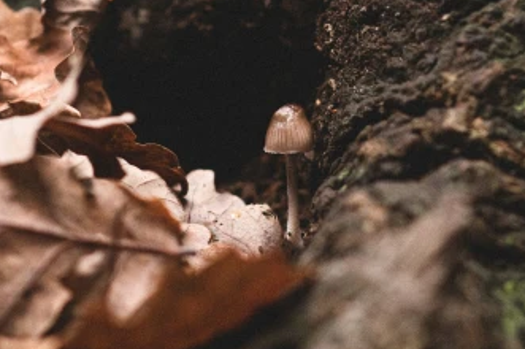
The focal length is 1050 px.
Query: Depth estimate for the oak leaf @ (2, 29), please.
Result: approx. 10.6 in
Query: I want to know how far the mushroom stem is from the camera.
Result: approx. 9.9 in
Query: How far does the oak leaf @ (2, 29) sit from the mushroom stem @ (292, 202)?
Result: approx. 3.4 in
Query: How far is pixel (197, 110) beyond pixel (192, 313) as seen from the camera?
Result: approx. 4.5 in
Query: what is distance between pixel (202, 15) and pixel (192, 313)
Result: approx. 4.7 in
